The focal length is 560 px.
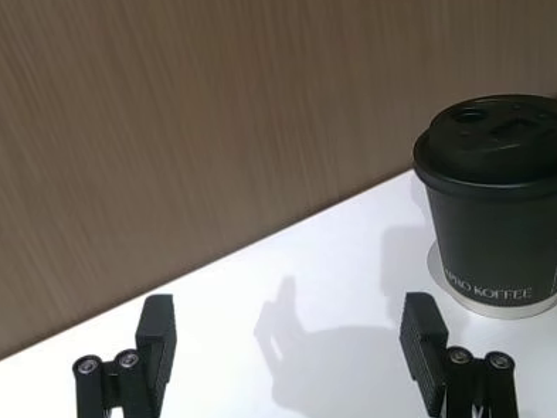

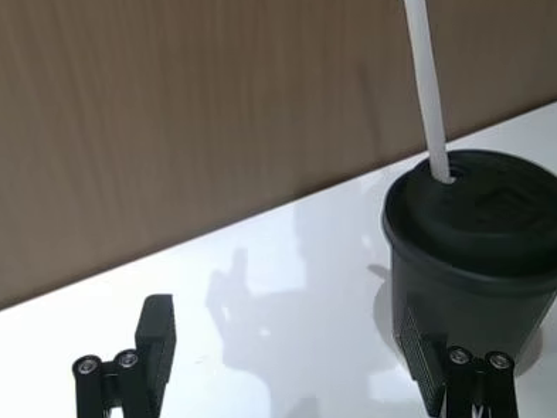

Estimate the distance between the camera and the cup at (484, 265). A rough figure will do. Roughly 223 mm from the viewpoint.
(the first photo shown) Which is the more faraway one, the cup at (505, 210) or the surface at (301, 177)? The surface at (301, 177) is farther.
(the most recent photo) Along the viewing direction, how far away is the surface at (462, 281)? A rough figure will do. Estimated at 222 mm.
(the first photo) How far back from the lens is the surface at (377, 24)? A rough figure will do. The depth is 405 mm.
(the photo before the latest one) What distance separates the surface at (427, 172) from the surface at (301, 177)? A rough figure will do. Looks like 162 mm.
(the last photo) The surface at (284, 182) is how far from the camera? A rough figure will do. That's 415 mm.
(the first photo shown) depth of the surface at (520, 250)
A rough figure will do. Around 278 mm.
